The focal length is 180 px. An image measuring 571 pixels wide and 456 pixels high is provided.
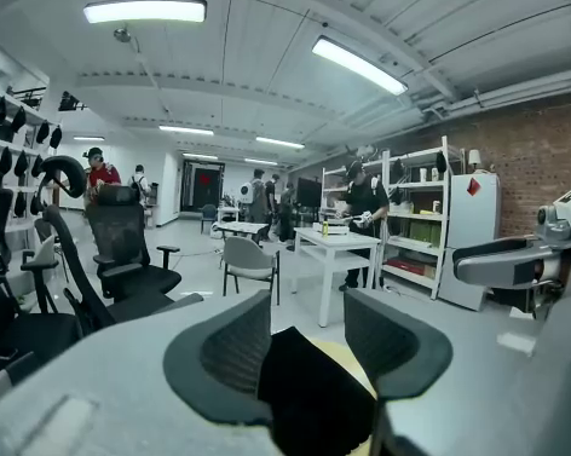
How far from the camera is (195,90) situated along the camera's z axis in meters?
2.195

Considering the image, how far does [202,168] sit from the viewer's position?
4.940 metres

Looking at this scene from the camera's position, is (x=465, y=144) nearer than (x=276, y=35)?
No

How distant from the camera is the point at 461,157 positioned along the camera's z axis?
171.0cm

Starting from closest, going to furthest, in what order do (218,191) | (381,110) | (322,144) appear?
(381,110) < (322,144) < (218,191)

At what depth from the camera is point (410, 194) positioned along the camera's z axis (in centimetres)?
259.0

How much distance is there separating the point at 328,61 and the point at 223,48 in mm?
1303

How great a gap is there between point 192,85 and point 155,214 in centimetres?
405.4

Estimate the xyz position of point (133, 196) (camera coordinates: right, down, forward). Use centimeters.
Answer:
(-132.9, -23.0, 135.7)

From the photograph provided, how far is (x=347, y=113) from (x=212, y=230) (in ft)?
13.505

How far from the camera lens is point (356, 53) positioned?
114.1cm

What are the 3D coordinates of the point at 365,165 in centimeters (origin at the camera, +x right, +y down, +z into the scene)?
(137.7, -106.4, 281.7)

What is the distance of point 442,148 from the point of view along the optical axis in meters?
1.583

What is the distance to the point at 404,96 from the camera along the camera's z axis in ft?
6.252

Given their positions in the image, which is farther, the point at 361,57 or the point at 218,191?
the point at 218,191

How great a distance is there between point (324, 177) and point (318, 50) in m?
3.271

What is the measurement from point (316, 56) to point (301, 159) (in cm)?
321.0

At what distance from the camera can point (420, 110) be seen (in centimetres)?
186.0

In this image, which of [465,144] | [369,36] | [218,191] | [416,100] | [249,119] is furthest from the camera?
[218,191]

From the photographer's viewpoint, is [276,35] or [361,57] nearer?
[361,57]

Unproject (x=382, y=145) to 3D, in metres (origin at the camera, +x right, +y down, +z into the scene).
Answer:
(1.923, -1.603, 3.071)

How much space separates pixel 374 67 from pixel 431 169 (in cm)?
180.3

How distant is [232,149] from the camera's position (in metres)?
4.685
